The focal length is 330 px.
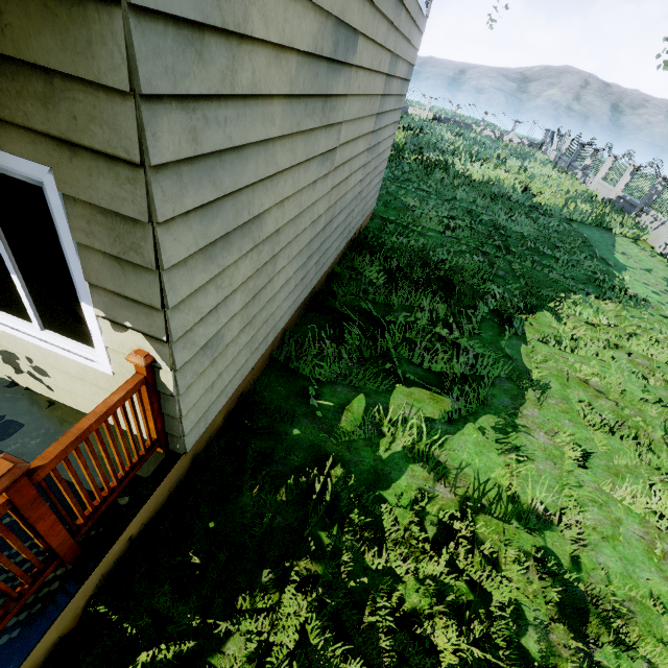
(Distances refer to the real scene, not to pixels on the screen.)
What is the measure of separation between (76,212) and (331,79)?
97.3 inches

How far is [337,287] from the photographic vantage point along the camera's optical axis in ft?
19.2

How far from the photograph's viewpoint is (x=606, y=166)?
19.8 meters

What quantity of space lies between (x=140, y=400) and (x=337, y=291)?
4160mm

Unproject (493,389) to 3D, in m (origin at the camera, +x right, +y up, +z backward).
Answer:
(2.30, -0.81, -4.82)

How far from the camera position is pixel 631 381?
573 centimetres

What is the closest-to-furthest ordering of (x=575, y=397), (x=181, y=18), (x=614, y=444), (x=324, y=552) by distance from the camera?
(x=181, y=18) → (x=324, y=552) → (x=614, y=444) → (x=575, y=397)

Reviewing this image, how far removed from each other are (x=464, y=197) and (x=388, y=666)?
14.2m

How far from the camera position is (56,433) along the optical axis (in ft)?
8.85

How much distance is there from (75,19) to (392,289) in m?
5.69

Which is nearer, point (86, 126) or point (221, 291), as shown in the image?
point (86, 126)

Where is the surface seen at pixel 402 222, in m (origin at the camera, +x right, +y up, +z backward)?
(1.96, 3.18, -9.55)

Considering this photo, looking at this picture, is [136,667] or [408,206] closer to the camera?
[136,667]

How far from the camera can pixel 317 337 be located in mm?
4594

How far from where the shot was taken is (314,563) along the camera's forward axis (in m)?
2.72

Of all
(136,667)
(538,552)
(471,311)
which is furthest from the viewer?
(471,311)

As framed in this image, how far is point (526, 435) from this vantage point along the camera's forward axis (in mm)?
4270

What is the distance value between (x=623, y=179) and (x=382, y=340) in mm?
20806

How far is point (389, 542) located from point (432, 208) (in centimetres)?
1077

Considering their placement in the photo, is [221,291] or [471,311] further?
[471,311]

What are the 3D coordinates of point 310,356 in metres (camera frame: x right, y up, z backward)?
(-0.30, -0.29, -4.28)

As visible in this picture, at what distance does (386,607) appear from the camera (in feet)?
8.50

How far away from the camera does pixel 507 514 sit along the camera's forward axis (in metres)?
3.33
